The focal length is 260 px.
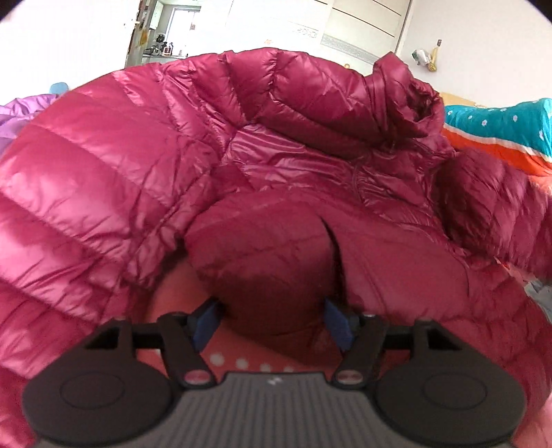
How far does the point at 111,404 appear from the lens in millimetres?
42

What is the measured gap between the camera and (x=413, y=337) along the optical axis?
76 millimetres

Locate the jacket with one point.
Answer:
(269, 261)

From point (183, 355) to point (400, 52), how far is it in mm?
2542

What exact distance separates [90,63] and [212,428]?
2522 mm

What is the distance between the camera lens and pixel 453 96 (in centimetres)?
114.6

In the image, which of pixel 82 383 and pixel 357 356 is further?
pixel 357 356

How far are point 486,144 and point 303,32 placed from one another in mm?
1725

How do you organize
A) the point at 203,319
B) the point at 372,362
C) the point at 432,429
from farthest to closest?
the point at 203,319, the point at 372,362, the point at 432,429

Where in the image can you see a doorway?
(165, 34)

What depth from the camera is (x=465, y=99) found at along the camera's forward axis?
1059 mm

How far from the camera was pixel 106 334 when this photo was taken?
7.5 centimetres

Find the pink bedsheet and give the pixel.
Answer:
(241, 358)

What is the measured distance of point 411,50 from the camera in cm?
147.6

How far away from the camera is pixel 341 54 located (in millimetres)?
1673

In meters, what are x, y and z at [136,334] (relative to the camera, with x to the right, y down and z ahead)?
(-0.051, 0.034, 0.080)

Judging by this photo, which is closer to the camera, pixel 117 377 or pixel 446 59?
pixel 117 377

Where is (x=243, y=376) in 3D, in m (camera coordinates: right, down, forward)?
(-0.008, 0.034, 0.059)

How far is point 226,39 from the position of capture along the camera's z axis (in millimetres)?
1516

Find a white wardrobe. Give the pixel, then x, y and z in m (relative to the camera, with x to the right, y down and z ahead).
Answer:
[362, 31], at (0.740, -1.795, 1.541)

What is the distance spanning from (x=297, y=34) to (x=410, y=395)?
2255mm
